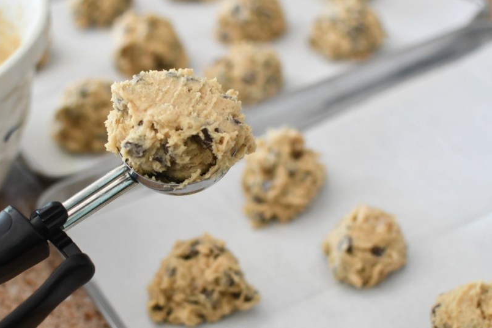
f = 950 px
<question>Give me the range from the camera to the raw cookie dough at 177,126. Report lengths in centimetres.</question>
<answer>Close to 40.2 centimetres.</answer>
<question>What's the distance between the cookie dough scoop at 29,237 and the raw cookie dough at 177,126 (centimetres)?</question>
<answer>Estimated: 8.1 centimetres.</answer>
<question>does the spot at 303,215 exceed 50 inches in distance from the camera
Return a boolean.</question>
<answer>false</answer>
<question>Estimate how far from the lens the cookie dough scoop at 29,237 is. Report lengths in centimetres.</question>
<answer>Maybe 36.4 centimetres.</answer>
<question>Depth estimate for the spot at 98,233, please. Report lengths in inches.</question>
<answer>Somewhere near 21.4 inches.</answer>
